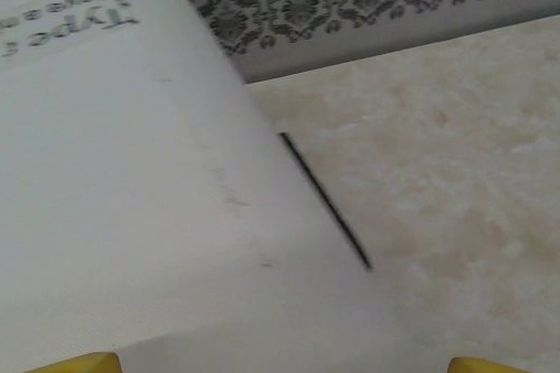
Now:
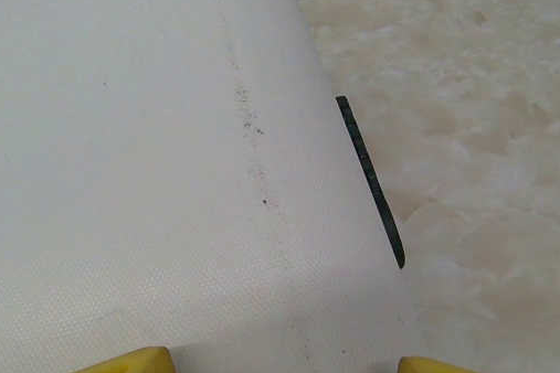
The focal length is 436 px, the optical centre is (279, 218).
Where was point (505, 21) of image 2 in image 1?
[467, 123]
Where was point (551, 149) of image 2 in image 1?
[507, 274]
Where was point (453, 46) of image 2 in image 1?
[415, 151]
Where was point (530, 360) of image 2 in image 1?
out of view
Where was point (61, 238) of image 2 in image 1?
out of view
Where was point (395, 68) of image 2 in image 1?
[357, 175]
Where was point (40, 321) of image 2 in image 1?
out of view
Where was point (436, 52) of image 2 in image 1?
[398, 157]
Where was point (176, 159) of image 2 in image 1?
out of view
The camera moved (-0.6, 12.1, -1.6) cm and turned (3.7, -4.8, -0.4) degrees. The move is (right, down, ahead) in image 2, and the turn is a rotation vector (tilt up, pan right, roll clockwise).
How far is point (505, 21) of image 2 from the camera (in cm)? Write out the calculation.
In image 1: (467, 123)
Lens distortion: small
Corrected for the turn = (467, 123) rotated by (-3.7, 4.8, 0.4) degrees = (510, 150)
Parallax in y = 150 - 21 = 129 px
Pixels from centre = 150 - 218 = -68 px
Depth = (focal length * move down - pixels from centre * move ahead) / parallax = (436 * 12.1 - (-68) * (-1.6)) / 129 = (5275.6 - 108.8) / 129 = 5166.8 / 129 = 40.1 cm
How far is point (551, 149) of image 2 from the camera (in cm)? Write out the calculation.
In image 1: (507, 274)
Lens distortion: small
Corrected for the turn = (507, 274) rotated by (-3.7, 4.8, 0.4) degrees = (558, 308)
Parallax in y = 308 - 149 = 159 px
Pixels from centre = 308 - 218 = 90 px
Depth = (focal length * move down - pixels from centre * move ahead) / parallax = (436 * 12.1 - 90 * (-1.6)) / 159 = (5275.6 - (-144)) / 159 = 5419.6 / 159 = 34.1 cm
